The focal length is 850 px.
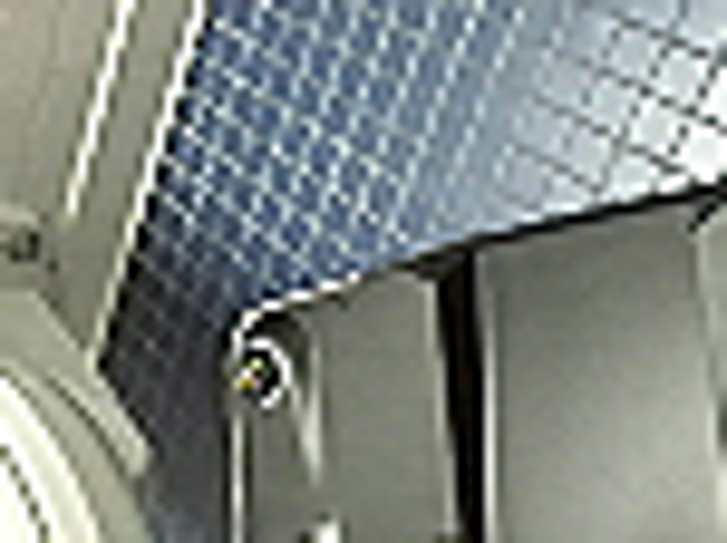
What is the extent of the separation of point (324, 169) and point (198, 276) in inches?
11.60

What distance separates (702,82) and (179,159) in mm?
766

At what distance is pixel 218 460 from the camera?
4.099 feet

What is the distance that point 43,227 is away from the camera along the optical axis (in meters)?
1.22

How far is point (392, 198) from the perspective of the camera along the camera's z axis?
969mm

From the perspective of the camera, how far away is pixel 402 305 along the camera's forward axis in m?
0.64

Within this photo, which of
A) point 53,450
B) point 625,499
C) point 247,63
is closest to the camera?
point 625,499

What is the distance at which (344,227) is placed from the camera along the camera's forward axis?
1026mm

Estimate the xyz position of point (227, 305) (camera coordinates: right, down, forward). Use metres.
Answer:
(-0.182, 0.045, 1.191)

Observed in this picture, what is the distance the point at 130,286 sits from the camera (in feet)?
4.42

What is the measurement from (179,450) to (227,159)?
1.464ft

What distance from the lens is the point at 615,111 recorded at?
763mm

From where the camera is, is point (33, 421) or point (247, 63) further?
point (247, 63)

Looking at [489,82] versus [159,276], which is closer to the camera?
[489,82]

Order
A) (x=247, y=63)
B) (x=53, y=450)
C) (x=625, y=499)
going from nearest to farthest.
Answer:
(x=625, y=499) < (x=53, y=450) < (x=247, y=63)

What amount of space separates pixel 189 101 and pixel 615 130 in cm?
65.9

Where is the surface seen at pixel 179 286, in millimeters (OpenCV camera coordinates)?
(-262, 19, 1261)

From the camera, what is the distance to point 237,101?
1139mm

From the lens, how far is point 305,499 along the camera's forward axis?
697 mm

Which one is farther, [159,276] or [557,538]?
[159,276]

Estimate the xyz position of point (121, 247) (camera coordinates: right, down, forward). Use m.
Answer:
(-0.361, -0.039, 1.321)

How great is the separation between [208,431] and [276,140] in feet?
1.45

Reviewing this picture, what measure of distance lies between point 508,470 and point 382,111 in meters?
0.49
